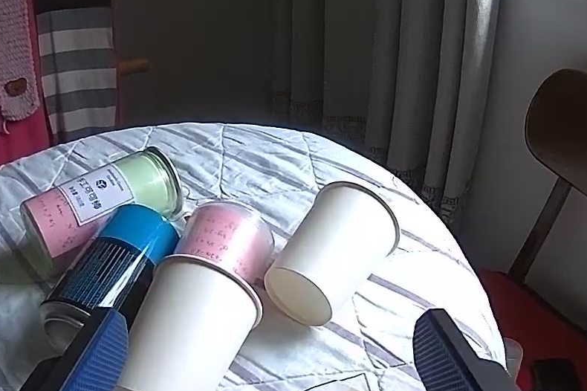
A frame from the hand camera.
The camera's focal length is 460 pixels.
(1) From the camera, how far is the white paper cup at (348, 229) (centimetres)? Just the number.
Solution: 29.9
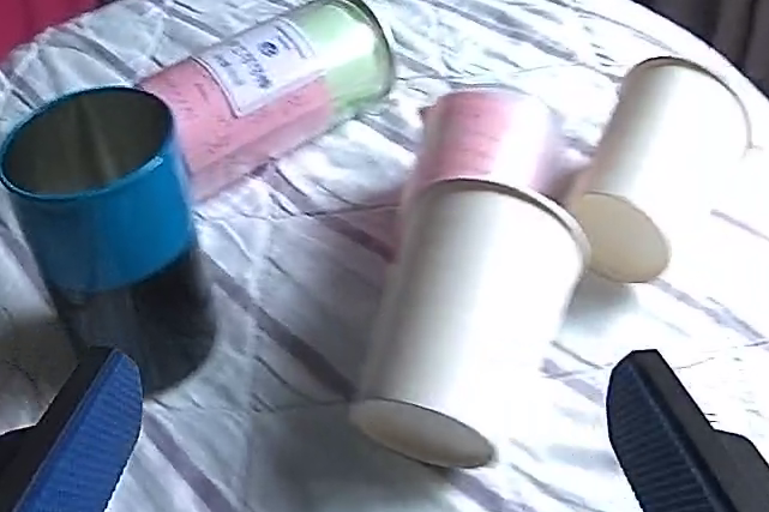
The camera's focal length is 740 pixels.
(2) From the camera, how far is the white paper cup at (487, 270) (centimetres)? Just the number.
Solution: 24.2
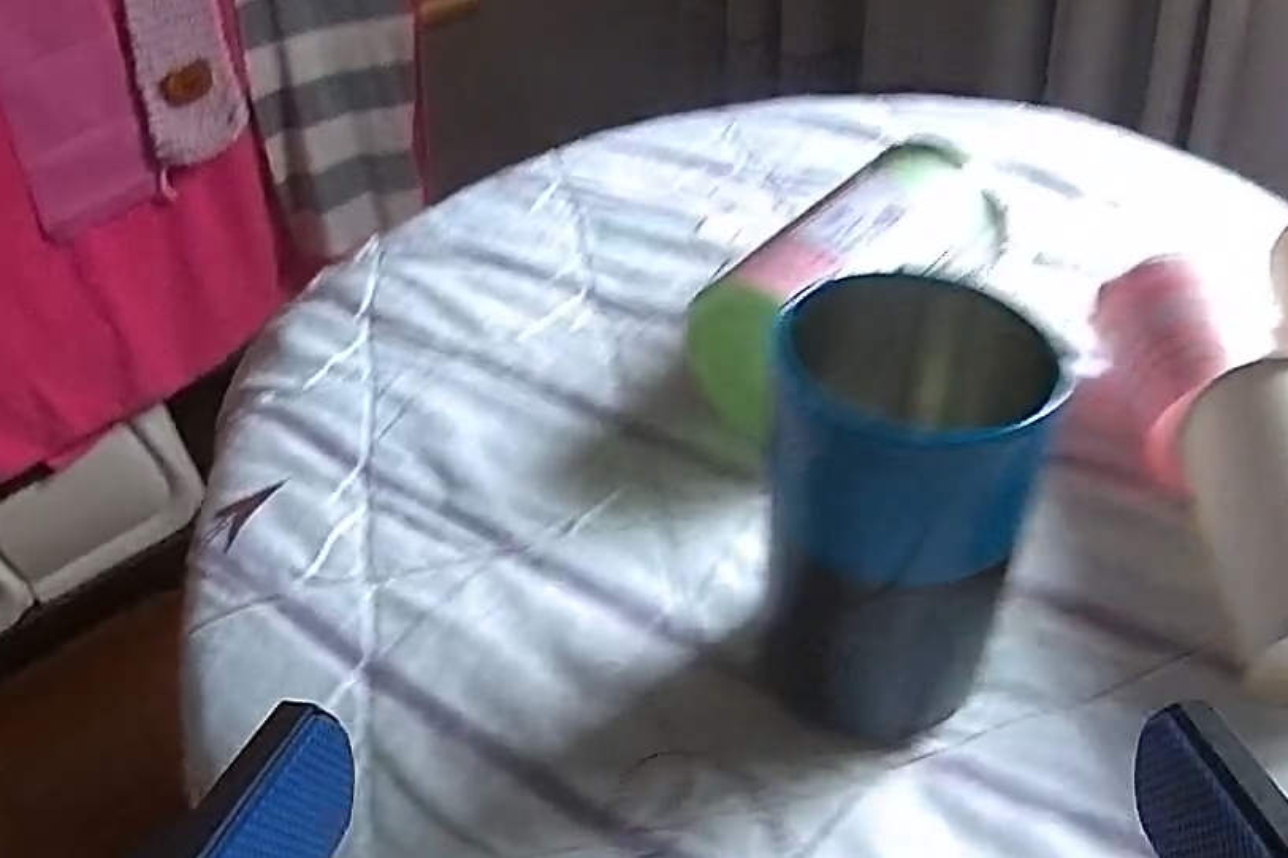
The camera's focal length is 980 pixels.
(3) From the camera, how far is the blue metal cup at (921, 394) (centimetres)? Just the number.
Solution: 22.7
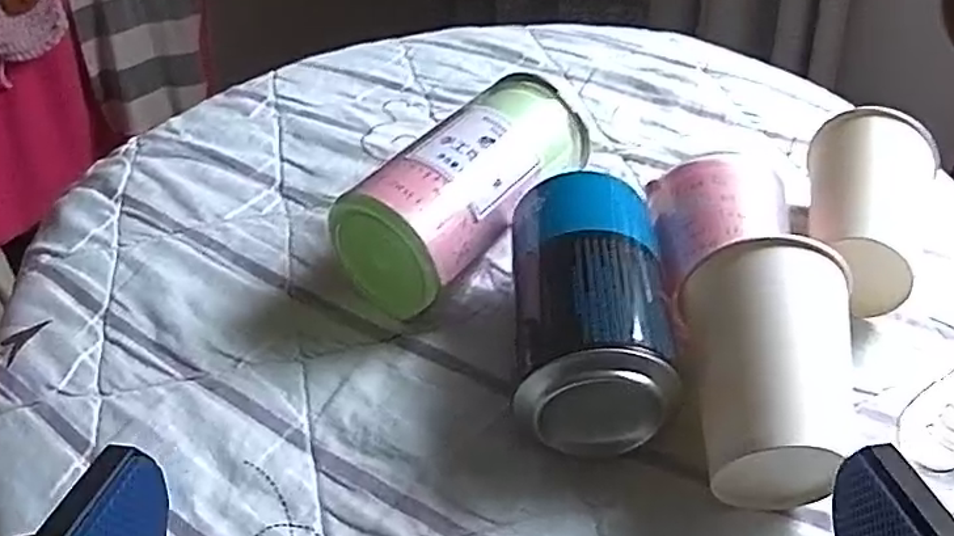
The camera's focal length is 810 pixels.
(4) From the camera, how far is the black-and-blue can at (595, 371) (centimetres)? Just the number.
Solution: 27.6
